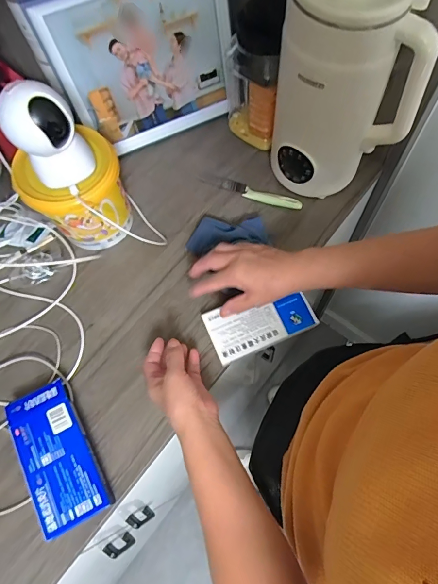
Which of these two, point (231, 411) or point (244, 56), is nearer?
point (244, 56)

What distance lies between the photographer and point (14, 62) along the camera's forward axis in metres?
0.668

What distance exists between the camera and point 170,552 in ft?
4.120

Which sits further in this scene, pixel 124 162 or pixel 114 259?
pixel 124 162

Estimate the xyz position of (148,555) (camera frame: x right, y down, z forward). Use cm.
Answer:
(-24.0, 91.8, 123.0)

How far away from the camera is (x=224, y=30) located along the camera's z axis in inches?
24.02

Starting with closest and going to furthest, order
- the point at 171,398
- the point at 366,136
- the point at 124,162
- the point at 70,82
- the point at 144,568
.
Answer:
the point at 171,398, the point at 366,136, the point at 70,82, the point at 124,162, the point at 144,568

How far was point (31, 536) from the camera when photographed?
45.2 cm

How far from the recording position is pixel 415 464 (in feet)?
0.690

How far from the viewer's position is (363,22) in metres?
0.378

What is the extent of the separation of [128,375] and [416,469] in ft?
1.314

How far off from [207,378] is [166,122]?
0.456 meters

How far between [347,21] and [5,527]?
691 mm

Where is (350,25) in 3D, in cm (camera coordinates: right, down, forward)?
(13.6, -26.9, 38.2)

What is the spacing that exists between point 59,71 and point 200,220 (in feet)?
0.911

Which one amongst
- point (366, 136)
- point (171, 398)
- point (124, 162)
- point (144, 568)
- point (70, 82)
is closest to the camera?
point (171, 398)

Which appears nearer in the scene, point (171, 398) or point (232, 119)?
point (171, 398)

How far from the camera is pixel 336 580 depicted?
0.219 m

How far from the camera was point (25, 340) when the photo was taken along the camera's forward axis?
55.0cm

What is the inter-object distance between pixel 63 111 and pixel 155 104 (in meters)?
0.251

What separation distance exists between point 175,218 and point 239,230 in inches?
5.08

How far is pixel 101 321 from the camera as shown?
0.554m

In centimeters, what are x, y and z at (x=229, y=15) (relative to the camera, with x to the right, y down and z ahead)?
(2.1, -42.3, 59.8)
